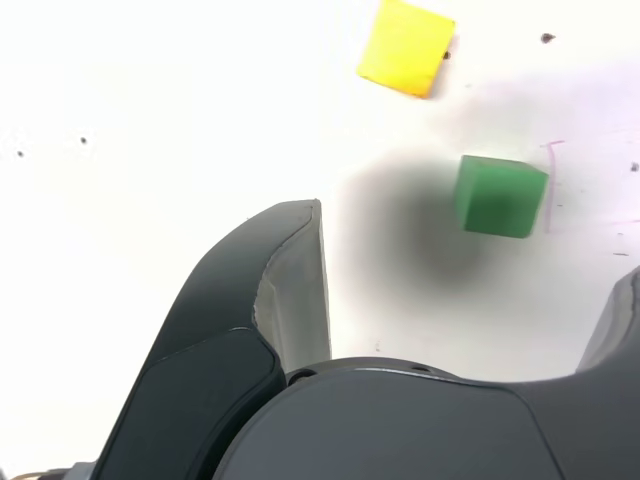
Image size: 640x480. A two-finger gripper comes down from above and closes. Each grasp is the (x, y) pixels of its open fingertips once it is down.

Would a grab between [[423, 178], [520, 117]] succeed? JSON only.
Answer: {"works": false, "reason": "slips"}

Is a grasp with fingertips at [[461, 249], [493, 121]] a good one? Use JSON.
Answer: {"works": true}

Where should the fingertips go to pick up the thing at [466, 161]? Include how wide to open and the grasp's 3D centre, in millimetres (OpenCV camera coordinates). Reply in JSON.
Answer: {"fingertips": [[486, 242], [492, 133]], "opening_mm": 73, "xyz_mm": [113, -32, 254]}

